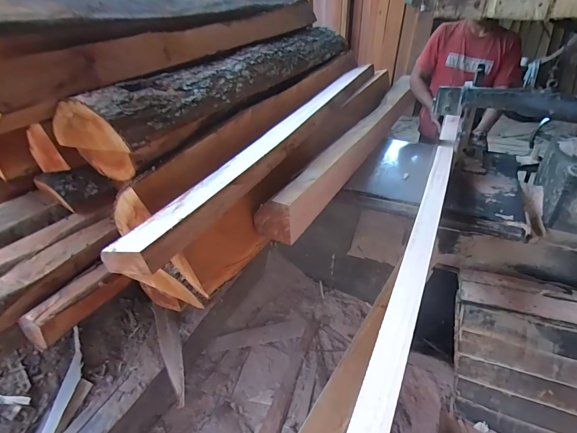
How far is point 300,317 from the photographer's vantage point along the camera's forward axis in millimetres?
1732

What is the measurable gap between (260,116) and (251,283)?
2.802 ft

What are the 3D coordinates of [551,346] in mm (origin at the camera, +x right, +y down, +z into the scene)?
(928, 459, 1188)

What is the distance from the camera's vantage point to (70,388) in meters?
1.21

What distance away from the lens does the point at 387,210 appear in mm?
1395

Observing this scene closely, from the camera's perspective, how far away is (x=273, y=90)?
162.1 cm

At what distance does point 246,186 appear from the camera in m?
1.02

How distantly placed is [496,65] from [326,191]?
49.78 inches

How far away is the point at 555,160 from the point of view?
1.38 m

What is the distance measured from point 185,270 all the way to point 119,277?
40.5 cm

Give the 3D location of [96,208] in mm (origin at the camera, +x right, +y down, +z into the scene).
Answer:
(-797, -33, 1399)

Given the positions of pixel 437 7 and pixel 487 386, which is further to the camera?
pixel 487 386

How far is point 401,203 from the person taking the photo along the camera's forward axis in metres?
1.38

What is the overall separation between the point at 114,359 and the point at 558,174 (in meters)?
1.84

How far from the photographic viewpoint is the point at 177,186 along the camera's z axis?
1106mm

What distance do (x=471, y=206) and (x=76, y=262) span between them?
1.51 metres

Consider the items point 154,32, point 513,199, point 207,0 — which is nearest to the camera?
point 154,32

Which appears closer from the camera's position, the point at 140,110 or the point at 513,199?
the point at 140,110

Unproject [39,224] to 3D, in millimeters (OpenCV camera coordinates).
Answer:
(-980, 33, 1323)

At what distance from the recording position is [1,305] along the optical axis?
3.342 ft

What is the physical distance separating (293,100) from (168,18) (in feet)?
2.28

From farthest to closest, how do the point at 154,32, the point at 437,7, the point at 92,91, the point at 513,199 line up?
the point at 513,199 > the point at 154,32 > the point at 92,91 > the point at 437,7

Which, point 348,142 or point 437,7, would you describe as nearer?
point 437,7
